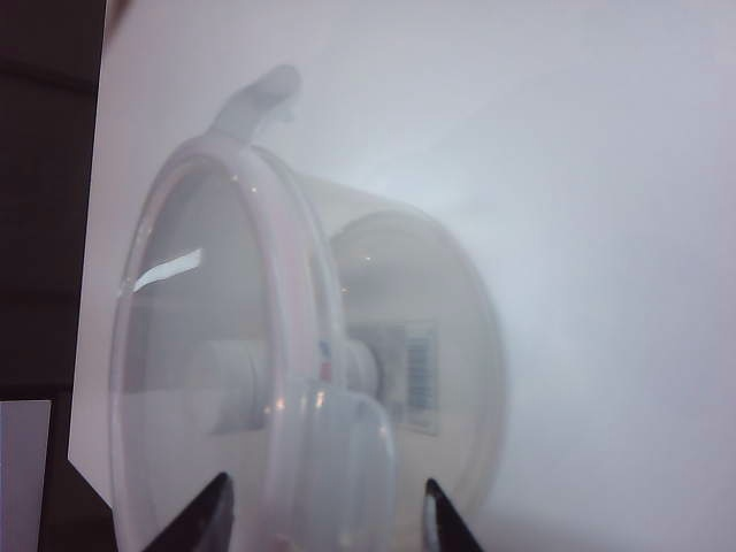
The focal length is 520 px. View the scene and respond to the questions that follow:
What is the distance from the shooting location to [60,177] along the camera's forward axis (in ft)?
8.390

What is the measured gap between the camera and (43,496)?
1.270 meters

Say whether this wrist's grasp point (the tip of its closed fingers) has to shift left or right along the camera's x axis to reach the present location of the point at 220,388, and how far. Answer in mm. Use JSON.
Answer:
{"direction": "left", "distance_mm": 48}

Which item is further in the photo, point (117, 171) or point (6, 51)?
point (6, 51)

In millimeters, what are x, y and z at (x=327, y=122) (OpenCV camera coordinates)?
(-24, -78, 267)

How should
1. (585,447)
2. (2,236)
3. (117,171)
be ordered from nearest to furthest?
1. (585,447)
2. (117,171)
3. (2,236)

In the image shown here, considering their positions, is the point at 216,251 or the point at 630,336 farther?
the point at 216,251

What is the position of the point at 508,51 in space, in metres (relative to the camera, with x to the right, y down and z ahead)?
(0.046, -0.076, 0.179)

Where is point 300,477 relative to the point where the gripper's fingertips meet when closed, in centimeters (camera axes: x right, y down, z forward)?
(-0.7, 0.6, 1.6)

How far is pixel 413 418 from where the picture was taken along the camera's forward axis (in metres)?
0.199

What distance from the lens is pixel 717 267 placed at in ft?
0.410

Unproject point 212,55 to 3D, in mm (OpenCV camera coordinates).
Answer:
(-126, -169, 407)

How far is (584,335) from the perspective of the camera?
14.9 cm

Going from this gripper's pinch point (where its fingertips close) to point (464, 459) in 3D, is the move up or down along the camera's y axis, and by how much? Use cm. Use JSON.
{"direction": "down", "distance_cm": 2.6}

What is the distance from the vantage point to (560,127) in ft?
0.529

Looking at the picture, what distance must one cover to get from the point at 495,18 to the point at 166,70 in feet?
1.349

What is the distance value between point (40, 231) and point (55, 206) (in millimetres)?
141

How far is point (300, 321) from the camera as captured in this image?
12.0 cm

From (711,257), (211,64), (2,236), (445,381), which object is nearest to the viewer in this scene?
(711,257)

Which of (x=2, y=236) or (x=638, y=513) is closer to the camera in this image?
(x=638, y=513)

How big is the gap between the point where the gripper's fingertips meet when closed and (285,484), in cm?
1.9

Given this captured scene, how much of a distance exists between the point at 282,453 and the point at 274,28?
0.288 m

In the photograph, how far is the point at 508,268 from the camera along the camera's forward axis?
172mm

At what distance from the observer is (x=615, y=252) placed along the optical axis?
0.474ft

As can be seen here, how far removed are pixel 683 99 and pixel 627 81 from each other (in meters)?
0.018

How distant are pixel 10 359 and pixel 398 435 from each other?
2727mm

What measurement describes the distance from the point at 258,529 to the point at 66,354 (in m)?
2.774
